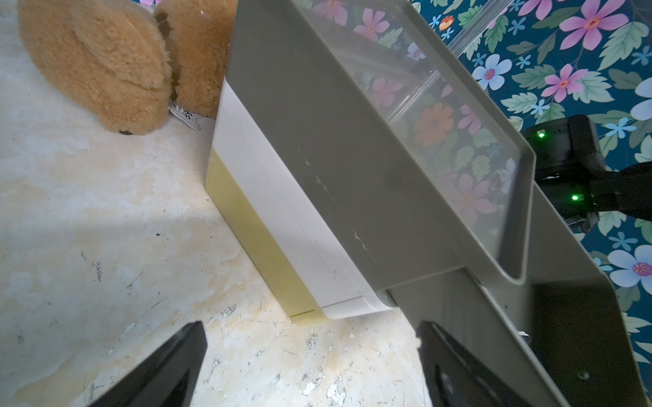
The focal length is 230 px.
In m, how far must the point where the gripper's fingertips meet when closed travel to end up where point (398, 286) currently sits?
0.063

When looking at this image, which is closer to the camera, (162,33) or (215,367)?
(215,367)

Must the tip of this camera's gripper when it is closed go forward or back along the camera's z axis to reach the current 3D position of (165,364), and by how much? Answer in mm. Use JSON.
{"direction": "back", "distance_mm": 24}

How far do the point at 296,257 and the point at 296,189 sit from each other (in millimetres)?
64

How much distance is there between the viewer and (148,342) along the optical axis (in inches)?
7.64

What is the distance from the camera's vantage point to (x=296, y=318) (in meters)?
0.244

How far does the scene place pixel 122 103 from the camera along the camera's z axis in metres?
0.223

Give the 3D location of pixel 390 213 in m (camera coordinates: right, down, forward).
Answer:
(0.037, 0.004, 0.114)

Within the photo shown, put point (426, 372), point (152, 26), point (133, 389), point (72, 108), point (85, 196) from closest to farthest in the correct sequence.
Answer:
1. point (133, 389)
2. point (426, 372)
3. point (152, 26)
4. point (85, 196)
5. point (72, 108)

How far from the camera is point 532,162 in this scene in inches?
7.59

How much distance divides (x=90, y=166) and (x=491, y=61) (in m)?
0.880

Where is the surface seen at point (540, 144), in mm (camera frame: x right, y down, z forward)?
(288, -72, 290)

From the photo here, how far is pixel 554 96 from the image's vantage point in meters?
0.530

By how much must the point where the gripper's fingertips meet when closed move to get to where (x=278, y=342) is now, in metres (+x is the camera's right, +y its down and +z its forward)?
(-0.040, 0.086, 0.147)

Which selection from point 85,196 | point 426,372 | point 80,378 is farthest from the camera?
point 85,196

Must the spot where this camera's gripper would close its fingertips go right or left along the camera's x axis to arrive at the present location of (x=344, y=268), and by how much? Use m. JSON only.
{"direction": "right", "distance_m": 0.020}

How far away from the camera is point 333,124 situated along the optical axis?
11.7cm

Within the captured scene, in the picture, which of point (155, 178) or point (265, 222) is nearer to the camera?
point (265, 222)

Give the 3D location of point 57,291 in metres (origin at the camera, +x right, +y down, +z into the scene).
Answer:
(-0.207, 0.065, 0.181)

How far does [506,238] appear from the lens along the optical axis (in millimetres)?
120

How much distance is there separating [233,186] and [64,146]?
175 millimetres

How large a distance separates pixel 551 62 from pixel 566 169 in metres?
0.459

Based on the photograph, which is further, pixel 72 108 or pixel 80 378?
pixel 72 108

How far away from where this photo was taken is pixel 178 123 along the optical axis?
0.296 metres

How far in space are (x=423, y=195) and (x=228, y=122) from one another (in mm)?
155

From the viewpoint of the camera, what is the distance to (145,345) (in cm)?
19.2

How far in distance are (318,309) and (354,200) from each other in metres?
0.118
